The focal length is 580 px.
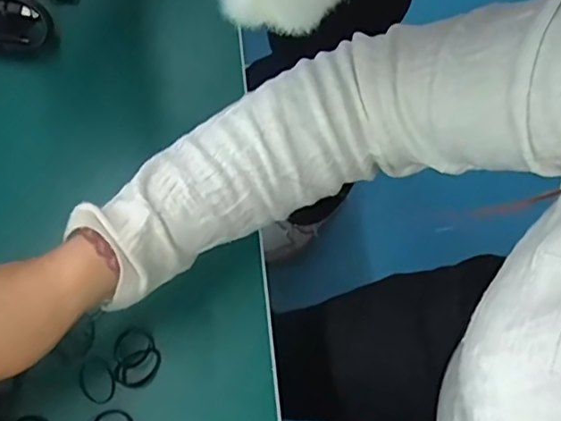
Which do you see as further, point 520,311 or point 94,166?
point 94,166

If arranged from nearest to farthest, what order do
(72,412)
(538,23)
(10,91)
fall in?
(538,23), (72,412), (10,91)

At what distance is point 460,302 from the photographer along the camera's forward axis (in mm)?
537

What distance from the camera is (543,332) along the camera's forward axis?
0.24 metres

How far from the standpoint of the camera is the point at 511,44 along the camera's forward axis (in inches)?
10.31

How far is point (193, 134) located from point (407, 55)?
127mm

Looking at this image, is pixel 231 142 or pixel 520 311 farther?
pixel 231 142

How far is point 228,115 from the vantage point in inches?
12.99

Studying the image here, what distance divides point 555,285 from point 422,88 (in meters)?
0.11

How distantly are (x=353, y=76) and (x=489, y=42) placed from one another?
0.251ft

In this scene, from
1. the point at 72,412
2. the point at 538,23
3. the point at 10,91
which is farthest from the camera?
the point at 10,91

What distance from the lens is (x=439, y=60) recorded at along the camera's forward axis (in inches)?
11.40

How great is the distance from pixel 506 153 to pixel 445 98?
1.55 inches

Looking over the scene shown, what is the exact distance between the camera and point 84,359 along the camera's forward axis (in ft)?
1.27

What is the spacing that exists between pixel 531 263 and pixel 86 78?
35.4 cm

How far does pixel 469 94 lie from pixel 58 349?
0.30m

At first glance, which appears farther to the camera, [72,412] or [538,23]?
[72,412]

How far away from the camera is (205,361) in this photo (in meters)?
0.39

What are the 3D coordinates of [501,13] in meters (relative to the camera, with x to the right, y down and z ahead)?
(0.106, -0.094, 0.278)

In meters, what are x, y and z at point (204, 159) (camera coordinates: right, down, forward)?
(-0.042, -0.028, 0.320)

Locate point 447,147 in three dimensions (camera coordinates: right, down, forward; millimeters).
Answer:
(88, -33, 309)

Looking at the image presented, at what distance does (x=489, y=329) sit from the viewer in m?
0.27

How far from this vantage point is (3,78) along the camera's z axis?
0.45 metres
